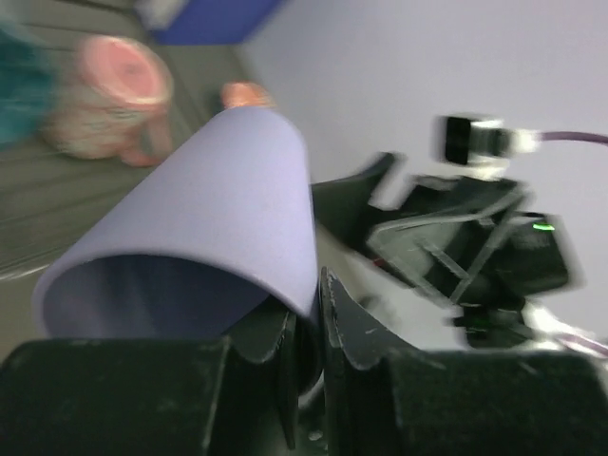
In this image, the depth of the spot at 125,73 is roughly 369 millimeters.
The vector from the spot at 125,73 to the spot at 93,106 has a length of 50 millimeters.
The straight-line distance between the spot at 355,106 and the spot at 255,348 is 771 millimeters.
